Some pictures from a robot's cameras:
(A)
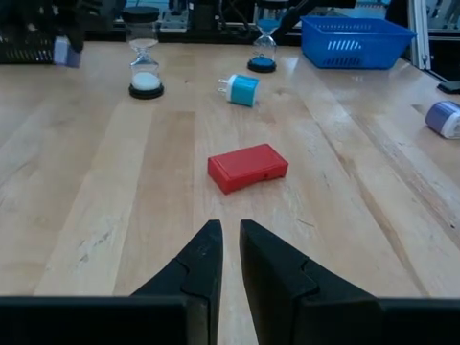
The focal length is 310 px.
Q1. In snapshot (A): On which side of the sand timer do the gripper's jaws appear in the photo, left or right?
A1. right

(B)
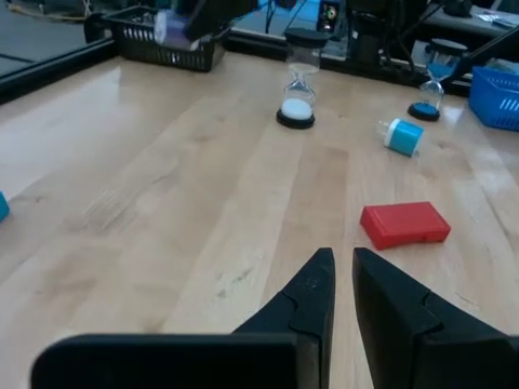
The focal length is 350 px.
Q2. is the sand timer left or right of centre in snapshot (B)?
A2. right

